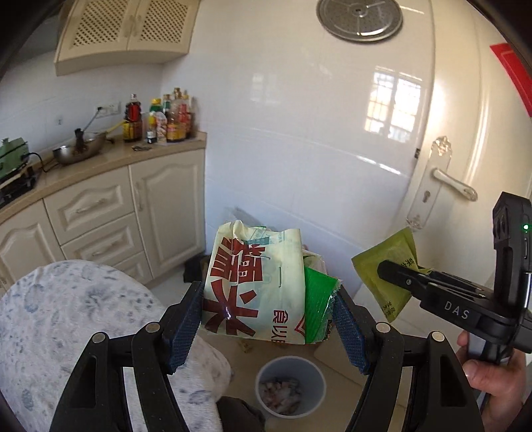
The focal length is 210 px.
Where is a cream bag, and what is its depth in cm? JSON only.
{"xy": [253, 282], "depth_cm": 11.8}
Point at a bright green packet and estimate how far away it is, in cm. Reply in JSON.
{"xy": [319, 306], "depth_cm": 10.9}
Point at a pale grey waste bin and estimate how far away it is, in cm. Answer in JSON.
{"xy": [291, 385], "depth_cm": 69.9}
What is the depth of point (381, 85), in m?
0.43
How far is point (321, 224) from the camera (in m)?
0.77
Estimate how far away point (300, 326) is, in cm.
10.6
